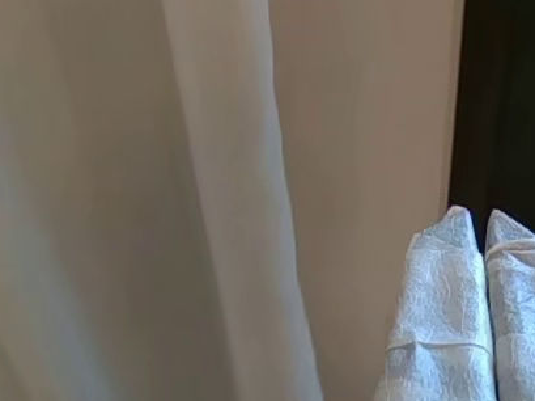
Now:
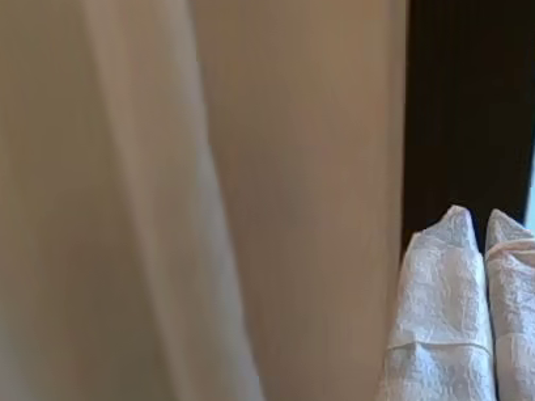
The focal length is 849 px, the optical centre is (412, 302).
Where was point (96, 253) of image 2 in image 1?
[142, 203]
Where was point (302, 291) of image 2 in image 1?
[343, 241]
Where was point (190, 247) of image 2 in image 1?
[240, 196]
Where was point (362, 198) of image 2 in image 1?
[407, 147]
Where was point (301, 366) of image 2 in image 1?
[339, 316]
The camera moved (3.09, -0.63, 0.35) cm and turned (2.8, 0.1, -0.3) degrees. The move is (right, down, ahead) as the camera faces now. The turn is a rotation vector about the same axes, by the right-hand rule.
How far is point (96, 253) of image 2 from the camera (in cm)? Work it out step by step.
In image 1: (142, 203)
Lens distortion: small
Corrected for the turn = (142, 203) rotated by (-2.8, -0.1, 0.3) degrees = (142, 243)
Parallax in x = 142 − 96 = 46 px
Pixels from centre = 142 − 412 = -270 px
Depth = (focal length × move right − pixels from centre × move ahead) / parallax = (849 × 3.09 − (-270) × 0.35) / 46 = (2623.41 − (-94.5)) / 46 = 2717.91 / 46 = 59.1 cm
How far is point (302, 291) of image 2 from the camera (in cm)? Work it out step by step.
In image 1: (343, 241)
Lens distortion: small
Corrected for the turn = (343, 241) rotated by (-2.8, -0.1, 0.3) degrees = (342, 282)
Parallax in x = 342 − 302 = 40 px
Pixels from centre = 342 − 412 = -70 px
Depth = (focal length × move right − pixels from centre × move ahead) / parallax = (849 × 3.09 − (-70) × 0.35) / 40 = (2623.41 − (-24.5)) / 40 = 2647.91 / 40 = 66.2 cm
